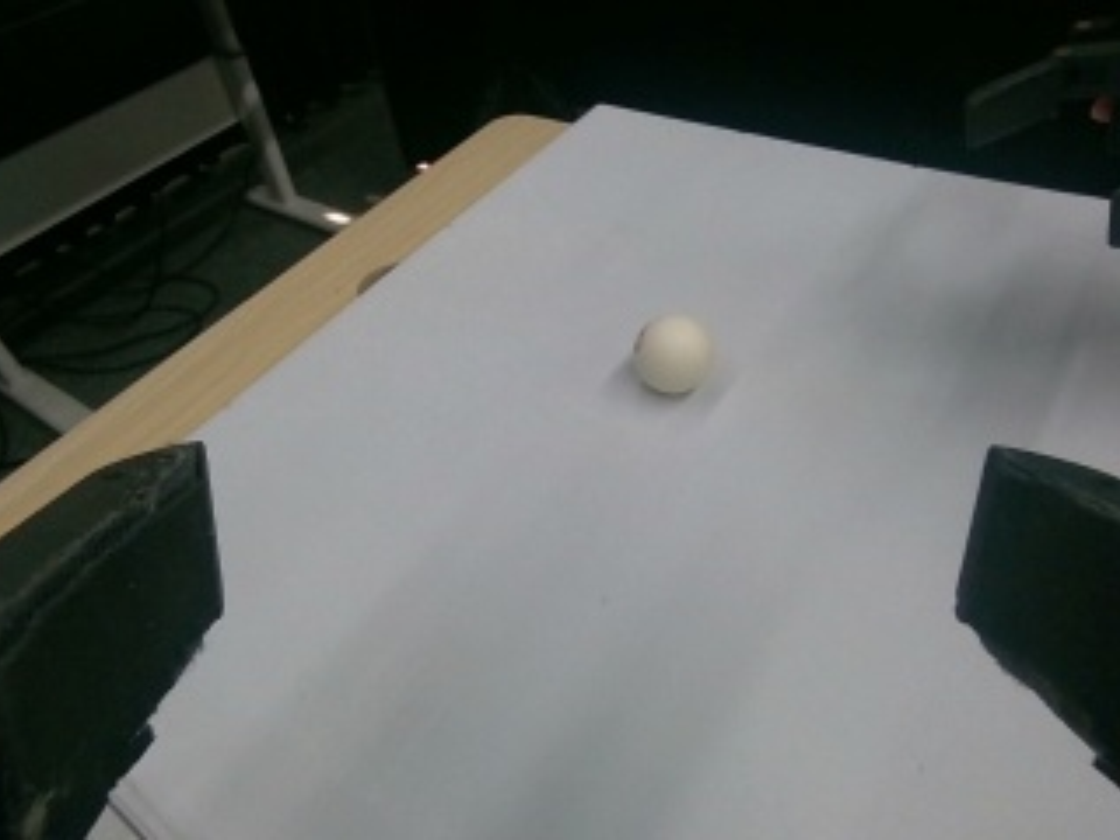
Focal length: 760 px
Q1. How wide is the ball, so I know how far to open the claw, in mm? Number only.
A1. 39

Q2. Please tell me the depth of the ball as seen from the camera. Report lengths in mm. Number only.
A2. 372

